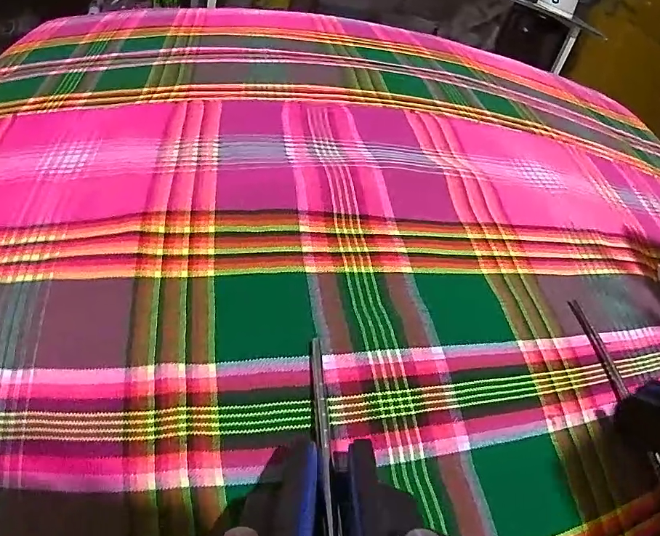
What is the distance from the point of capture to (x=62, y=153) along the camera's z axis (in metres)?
0.194

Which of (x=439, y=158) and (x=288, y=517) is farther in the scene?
(x=439, y=158)

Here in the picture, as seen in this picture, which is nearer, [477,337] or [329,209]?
[477,337]

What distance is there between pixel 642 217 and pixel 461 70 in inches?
8.45

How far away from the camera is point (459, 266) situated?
0.623ft

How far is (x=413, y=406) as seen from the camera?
0.139m

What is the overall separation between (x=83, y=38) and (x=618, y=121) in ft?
1.933

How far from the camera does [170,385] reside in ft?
0.418

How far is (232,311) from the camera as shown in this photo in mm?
150

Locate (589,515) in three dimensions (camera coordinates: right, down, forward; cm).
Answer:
(9.3, 8.4, 12.1)

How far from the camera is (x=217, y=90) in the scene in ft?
0.845

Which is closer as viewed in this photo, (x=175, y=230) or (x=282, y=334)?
(x=282, y=334)

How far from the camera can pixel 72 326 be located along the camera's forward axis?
0.133 m

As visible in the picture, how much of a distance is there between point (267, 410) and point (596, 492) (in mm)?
123

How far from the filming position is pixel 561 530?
0.382 feet

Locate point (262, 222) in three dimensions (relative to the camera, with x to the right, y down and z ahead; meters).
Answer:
(-0.028, -0.019, 0.182)

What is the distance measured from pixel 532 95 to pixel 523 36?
51.75 inches

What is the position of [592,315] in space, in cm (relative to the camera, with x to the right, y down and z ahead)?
(12.7, 1.9, 18.9)

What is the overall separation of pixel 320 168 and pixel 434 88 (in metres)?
0.165

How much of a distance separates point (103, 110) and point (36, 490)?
20.8 cm

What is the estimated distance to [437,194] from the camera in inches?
8.71

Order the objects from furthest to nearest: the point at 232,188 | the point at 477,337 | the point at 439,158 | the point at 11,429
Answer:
the point at 439,158, the point at 232,188, the point at 477,337, the point at 11,429

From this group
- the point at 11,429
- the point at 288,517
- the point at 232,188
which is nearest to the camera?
the point at 288,517
